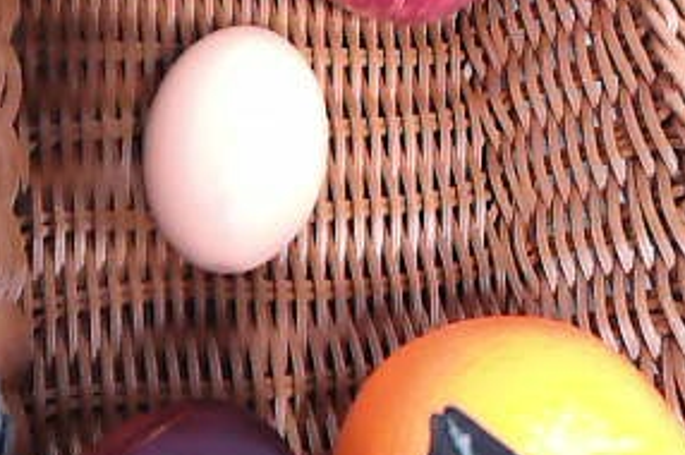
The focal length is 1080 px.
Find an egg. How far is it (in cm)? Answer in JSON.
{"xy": [233, 159], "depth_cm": 24.1}
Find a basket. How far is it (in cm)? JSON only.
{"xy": [530, 149], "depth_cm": 29.4}
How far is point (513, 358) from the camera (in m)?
0.225
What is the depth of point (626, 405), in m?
0.221
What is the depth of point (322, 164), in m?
0.254
